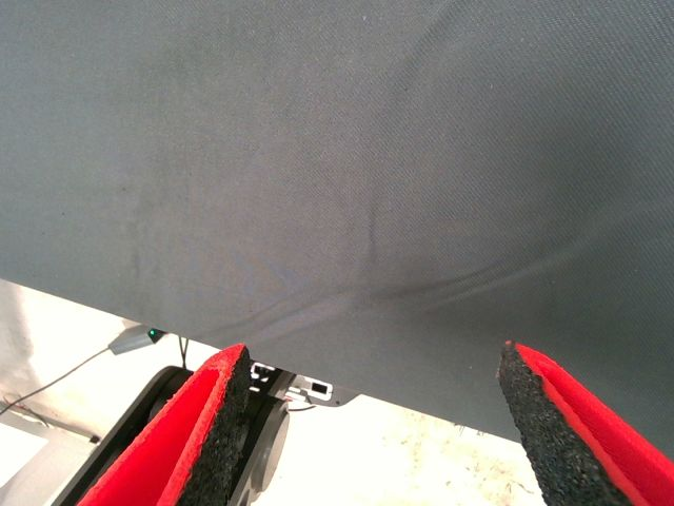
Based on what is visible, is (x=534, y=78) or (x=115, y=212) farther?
(x=115, y=212)

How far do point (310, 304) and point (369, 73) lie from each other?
103mm

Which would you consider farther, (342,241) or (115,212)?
(115,212)

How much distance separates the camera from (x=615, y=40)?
12.4 centimetres

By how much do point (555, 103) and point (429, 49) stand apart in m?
0.046

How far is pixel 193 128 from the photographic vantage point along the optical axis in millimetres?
168

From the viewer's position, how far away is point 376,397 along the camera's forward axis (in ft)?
0.683

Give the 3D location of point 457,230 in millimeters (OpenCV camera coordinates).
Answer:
(47, -12, 161)

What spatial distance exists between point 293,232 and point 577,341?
5.08 inches

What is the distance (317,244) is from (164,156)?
7.7cm

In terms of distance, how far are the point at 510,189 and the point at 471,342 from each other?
2.76 inches

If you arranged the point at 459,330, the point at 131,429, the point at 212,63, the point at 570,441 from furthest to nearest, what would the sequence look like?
the point at 131,429
the point at 459,330
the point at 212,63
the point at 570,441

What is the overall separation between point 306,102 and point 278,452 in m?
0.509

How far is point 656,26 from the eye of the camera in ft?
0.396

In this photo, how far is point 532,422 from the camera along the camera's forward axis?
0.276 feet

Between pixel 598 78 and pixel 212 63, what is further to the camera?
pixel 212 63

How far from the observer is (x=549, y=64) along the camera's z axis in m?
0.131

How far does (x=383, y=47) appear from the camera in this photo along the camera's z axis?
0.458 feet

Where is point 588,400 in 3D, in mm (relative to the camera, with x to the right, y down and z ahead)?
(47, 26, 76)

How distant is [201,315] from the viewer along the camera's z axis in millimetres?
211

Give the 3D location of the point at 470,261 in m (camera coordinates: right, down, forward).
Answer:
(0.053, 0.001, 0.166)

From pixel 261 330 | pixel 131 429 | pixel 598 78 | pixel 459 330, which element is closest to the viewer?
pixel 598 78

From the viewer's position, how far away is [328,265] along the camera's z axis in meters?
0.182
